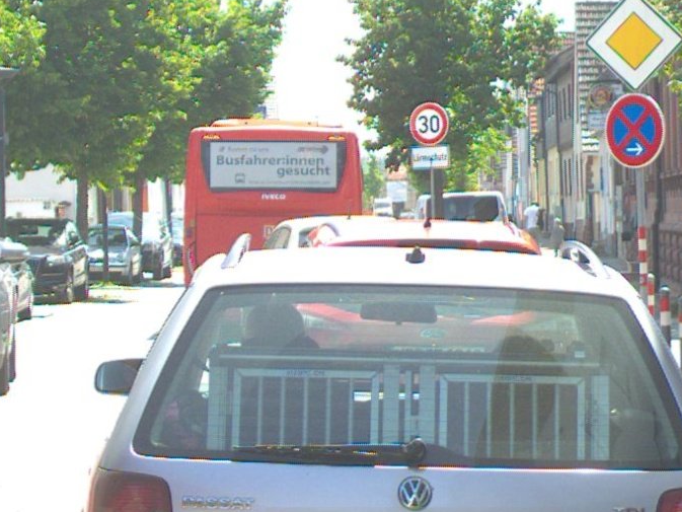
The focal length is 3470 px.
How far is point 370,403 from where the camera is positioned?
863 cm

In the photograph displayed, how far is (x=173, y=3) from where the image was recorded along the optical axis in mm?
74319

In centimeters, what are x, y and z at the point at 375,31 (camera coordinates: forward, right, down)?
(5008, 50, -321)

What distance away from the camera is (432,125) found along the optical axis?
4964cm

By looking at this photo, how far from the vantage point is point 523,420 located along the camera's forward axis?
8125 millimetres

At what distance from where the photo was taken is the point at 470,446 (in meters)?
8.29

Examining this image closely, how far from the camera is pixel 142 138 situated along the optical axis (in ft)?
244

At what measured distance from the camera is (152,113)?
246 feet

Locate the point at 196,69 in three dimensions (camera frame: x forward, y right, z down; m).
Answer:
(73.37, -3.05, -3.90)

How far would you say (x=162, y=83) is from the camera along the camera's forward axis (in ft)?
241

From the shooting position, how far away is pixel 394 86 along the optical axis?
51018mm

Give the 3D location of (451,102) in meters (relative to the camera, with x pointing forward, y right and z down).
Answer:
(49.88, 1.59, -2.18)
